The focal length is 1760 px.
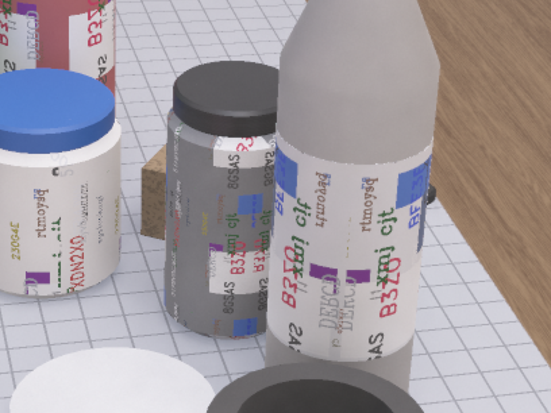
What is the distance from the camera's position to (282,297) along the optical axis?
34.27 inches

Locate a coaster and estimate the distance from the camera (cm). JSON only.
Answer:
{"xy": [111, 410], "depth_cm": 88.6}

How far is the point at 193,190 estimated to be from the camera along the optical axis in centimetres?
91.1

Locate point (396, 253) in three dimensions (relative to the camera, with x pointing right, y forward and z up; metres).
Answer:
(0.058, 0.848, -0.022)

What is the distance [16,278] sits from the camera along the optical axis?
3.184 ft

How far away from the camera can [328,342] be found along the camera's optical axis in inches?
34.05

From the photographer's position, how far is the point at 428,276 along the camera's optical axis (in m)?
1.023

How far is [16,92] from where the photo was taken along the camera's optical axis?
96.9 centimetres

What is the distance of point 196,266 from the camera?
3.053 feet

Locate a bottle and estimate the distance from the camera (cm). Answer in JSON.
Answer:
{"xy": [354, 134], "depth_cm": 80.9}

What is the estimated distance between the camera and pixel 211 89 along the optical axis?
908 millimetres

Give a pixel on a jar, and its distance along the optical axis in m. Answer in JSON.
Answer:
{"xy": [220, 197], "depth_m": 0.906}
